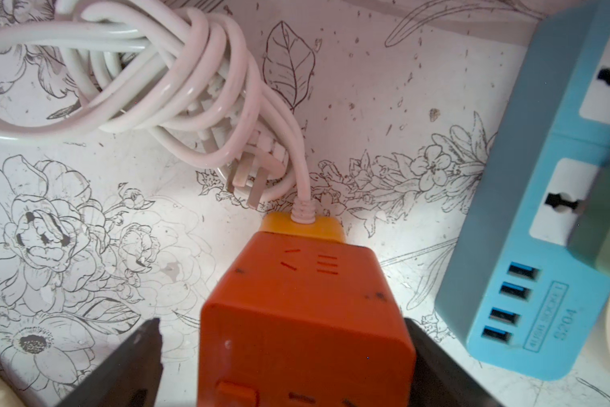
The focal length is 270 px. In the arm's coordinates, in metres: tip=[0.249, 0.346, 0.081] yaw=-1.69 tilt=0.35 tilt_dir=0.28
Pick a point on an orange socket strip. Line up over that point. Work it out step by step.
Orange socket strip: at (308, 356)
Going straight down, the gripper lands at: (277, 335)
Gap right in the image ≈ 0.011 m
Gap up in the image ≈ 0.010 m, after correcting for the viewing angle (in raw pixels, the point is below the landing spot)
Image right, in the arm's axes = (cos(yaw), sin(yaw)) = (cos(-1.69), sin(-1.69)) = (-0.119, -0.993)
Image up, in the arm's axes = (-sin(yaw), cos(yaw)) = (0.993, -0.119)
Move = gap right · image right + gap up · image up = 0.011 · (-0.119, -0.993) + 0.010 · (0.993, -0.119) = (0.009, -0.012) m
New position = tip + move = (0.249, 0.346) + (0.009, -0.012) = (0.258, 0.334) m
Distance to move = √(0.009² + (-0.012)²) = 0.015 m
Lined up already (within 0.02 m)? 0.015 < 0.02, so yes
